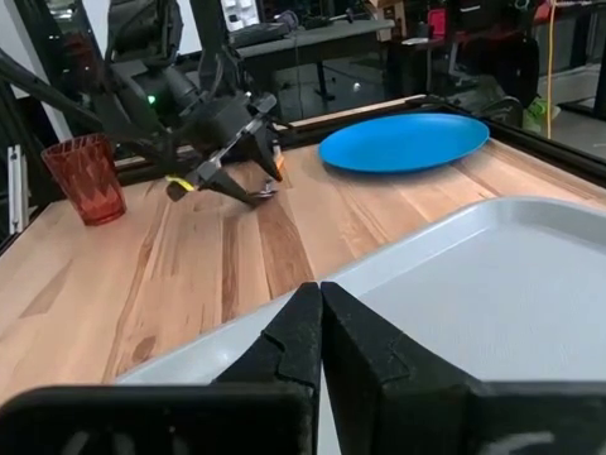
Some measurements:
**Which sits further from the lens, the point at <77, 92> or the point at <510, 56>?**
The point at <77, 92>.

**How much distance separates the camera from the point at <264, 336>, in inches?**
About 2.9 in.

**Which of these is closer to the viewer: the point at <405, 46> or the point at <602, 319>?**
The point at <602, 319>.

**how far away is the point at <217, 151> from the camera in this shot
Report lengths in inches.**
About 19.0 in.

